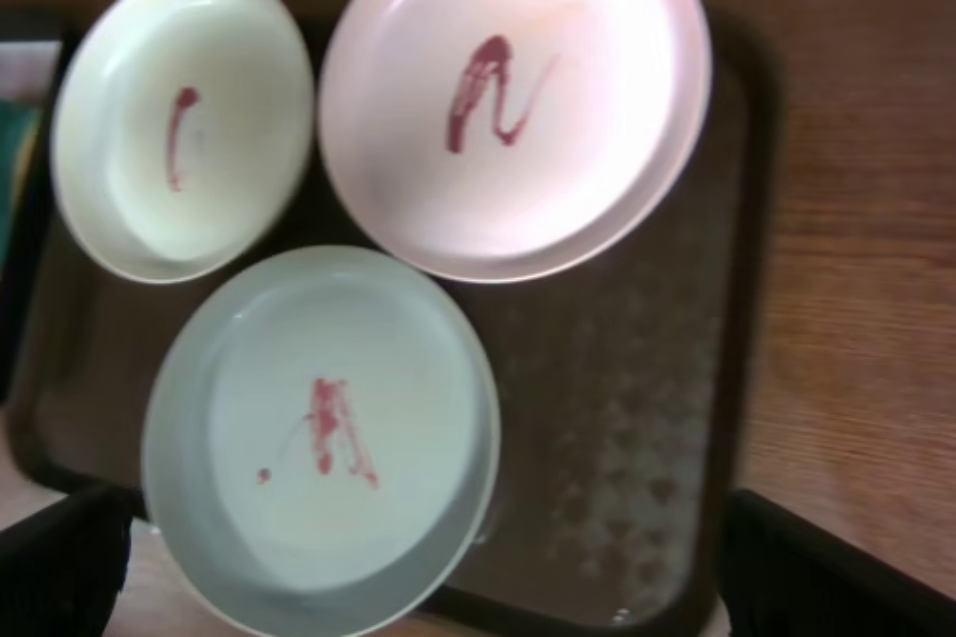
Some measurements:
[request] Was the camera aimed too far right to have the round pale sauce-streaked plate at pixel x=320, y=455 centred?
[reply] yes
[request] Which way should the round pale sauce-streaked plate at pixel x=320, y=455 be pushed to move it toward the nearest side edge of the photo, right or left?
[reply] left
